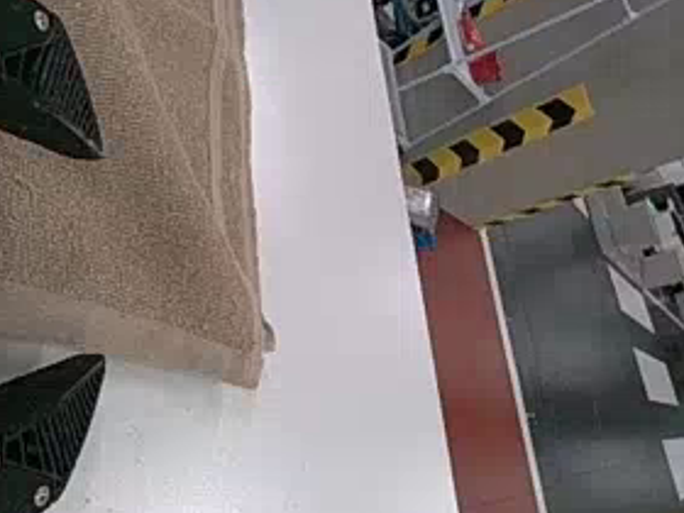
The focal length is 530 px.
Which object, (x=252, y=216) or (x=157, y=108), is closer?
(x=157, y=108)

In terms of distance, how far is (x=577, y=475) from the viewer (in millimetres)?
3206

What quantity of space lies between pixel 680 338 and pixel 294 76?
10.82 meters

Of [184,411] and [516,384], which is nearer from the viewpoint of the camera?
[184,411]

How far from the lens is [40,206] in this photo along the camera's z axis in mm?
187

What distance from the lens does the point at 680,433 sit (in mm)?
6561

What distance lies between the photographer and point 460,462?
2095 mm

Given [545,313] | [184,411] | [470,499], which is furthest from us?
[545,313]

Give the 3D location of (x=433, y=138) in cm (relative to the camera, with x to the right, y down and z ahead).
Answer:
(39.2, -51.6, 234.4)

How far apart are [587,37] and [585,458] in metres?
2.56

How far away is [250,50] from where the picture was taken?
0.36 metres

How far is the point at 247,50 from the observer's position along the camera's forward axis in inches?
13.95

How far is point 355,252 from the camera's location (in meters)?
0.38

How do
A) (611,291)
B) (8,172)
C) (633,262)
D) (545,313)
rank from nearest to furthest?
(8,172), (545,313), (611,291), (633,262)

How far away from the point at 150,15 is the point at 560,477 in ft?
10.64

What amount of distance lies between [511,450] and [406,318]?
2.40 meters

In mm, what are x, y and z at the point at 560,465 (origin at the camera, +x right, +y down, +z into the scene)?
(1191, 1147, 3007)

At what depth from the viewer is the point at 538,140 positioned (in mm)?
2212

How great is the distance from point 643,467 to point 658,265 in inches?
140.55

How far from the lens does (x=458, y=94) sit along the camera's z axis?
2320 millimetres

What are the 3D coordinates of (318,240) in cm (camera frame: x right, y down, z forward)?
(-1.6, -1.0, 34.7)

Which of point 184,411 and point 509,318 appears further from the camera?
point 509,318

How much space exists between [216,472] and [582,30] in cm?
227.7
